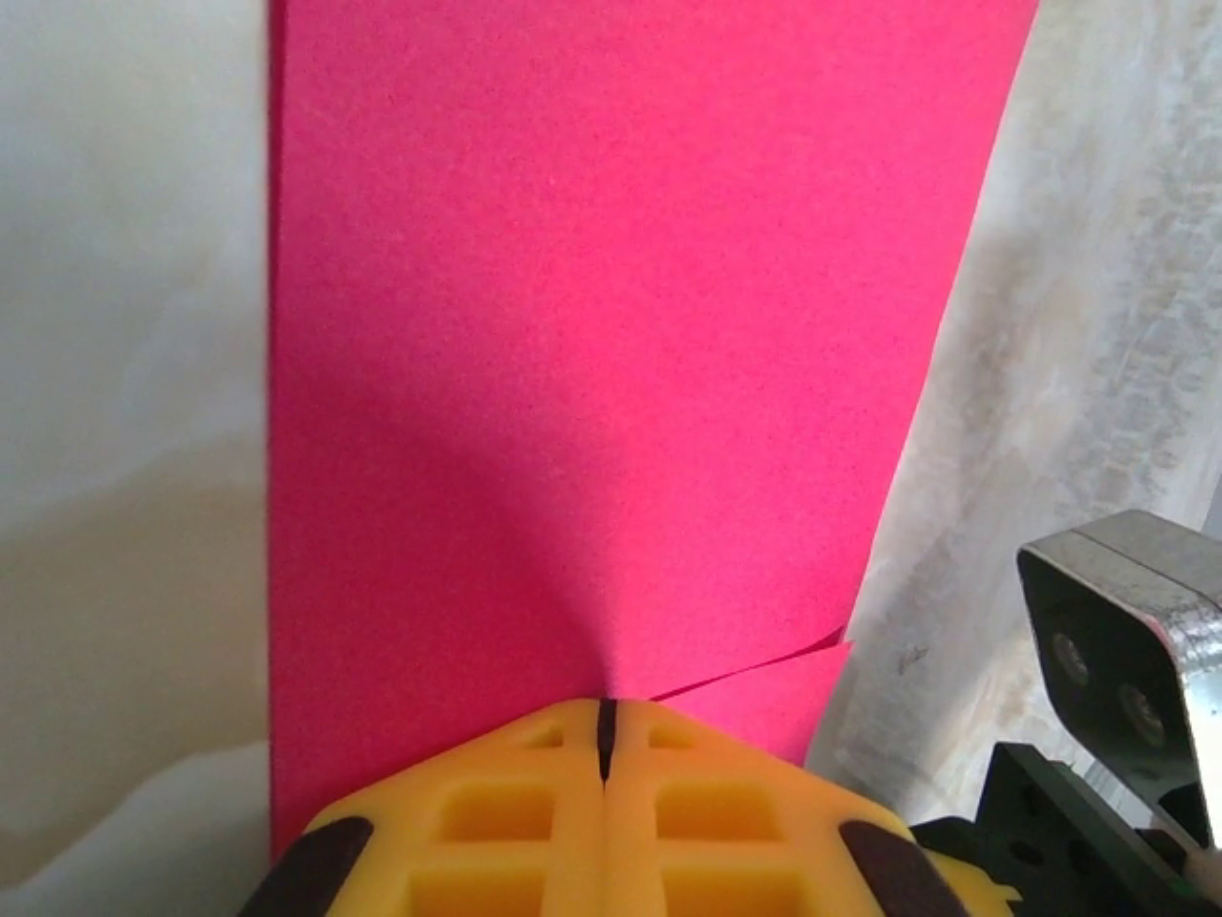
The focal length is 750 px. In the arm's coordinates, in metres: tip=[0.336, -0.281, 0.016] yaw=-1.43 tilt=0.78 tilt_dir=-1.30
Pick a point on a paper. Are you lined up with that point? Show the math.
Paper: at (617, 258)
Spot straight below the gripper: (602, 737)
Offset right in the image ≈ 0.000 m
Offset up in the image ≈ 0.059 m
Image right, in the arm's axes = (cos(yaw), sin(yaw)) = (cos(-1.43), sin(-1.43)) = (0.140, -0.990)
Image up, in the arm's axes = (-sin(yaw), cos(yaw)) = (0.990, 0.140)
Move = offset right * image right + offset up * image up = 0.000 * (0.140, -0.990) + 0.059 * (0.990, 0.140) = (0.058, 0.008) m
New position = tip + move = (0.336, -0.281) + (0.058, 0.008) = (0.394, -0.273) m
Length of the move = sqrt(0.058^2 + 0.008^2) = 0.059 m
Lined up (within 0.02 m)? 0.059 >= 0.02, so no
